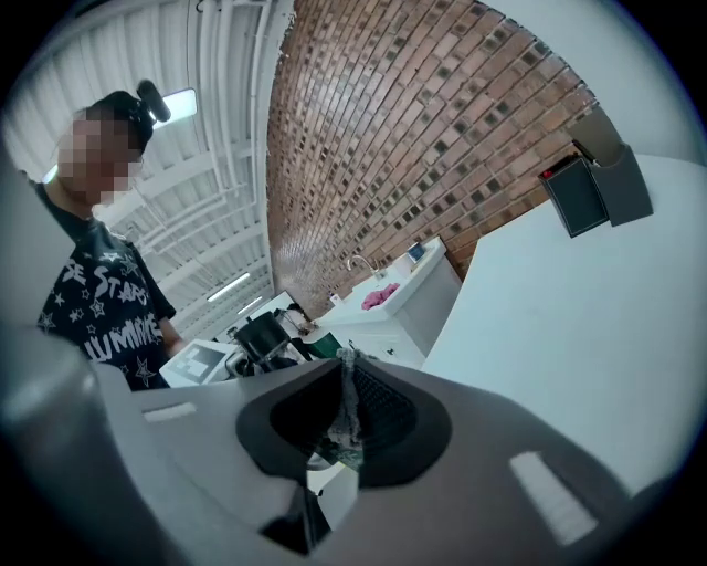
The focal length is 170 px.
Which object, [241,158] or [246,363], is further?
[241,158]

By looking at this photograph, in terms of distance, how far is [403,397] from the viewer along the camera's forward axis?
0.202ft

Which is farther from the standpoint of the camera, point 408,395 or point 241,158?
point 241,158

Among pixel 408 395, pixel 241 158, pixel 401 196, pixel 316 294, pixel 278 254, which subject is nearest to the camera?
pixel 408 395

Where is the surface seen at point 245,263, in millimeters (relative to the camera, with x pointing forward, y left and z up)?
(3725, 2601, 352)

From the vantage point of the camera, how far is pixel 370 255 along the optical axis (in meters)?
1.149

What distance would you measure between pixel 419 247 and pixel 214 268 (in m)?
3.929

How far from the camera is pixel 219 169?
1.302 meters

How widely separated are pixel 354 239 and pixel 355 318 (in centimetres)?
66.5

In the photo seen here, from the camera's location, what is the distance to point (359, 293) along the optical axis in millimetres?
1248

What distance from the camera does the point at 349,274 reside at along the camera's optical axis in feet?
4.911

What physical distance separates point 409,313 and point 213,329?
16.630 ft

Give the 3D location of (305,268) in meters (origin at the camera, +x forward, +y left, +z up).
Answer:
(2.222, 0.622, 0.134)

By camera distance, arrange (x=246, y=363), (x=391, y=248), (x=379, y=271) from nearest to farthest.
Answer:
(x=246, y=363) < (x=391, y=248) < (x=379, y=271)

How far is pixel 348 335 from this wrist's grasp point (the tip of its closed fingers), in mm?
945

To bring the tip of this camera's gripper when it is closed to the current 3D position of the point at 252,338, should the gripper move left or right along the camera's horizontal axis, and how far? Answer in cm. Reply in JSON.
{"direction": "left", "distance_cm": 5.5}

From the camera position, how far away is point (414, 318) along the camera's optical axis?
0.549 meters

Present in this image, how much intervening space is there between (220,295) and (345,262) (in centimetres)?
387.9

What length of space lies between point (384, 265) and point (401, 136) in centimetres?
74.3

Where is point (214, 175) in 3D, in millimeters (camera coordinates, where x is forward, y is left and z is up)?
(1419, 1565, 1180)

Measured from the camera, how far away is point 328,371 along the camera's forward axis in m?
0.087

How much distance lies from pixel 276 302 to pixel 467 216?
4.100m

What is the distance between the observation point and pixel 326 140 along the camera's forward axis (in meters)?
0.813

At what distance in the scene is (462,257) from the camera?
0.683 metres

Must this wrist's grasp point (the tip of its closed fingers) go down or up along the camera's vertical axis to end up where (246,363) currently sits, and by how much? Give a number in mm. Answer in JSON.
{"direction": "down", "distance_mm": 38}

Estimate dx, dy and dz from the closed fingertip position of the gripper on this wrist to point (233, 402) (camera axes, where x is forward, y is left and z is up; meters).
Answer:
(-0.059, 0.038, 0.005)

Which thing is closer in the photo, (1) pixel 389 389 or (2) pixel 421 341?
(1) pixel 389 389
